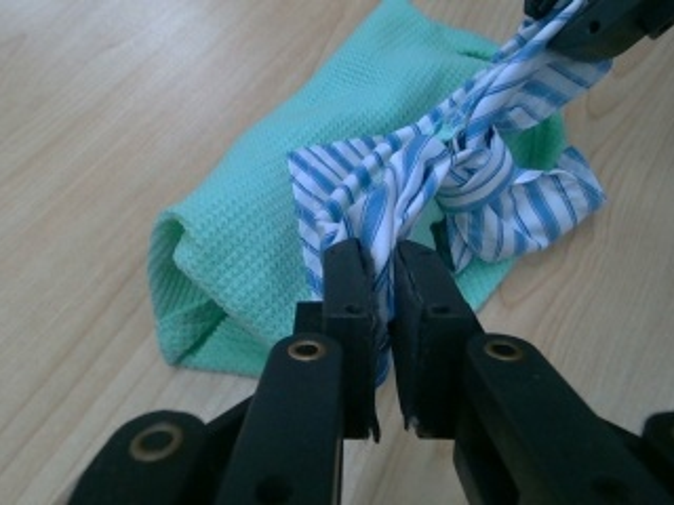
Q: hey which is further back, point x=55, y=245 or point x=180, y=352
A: Point x=55, y=245.
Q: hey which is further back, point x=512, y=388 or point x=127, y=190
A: Point x=127, y=190.
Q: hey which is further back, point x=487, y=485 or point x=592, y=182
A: Point x=592, y=182.
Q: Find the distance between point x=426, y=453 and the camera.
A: About 0.148 meters.
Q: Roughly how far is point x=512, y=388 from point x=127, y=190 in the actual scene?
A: About 0.182 meters.
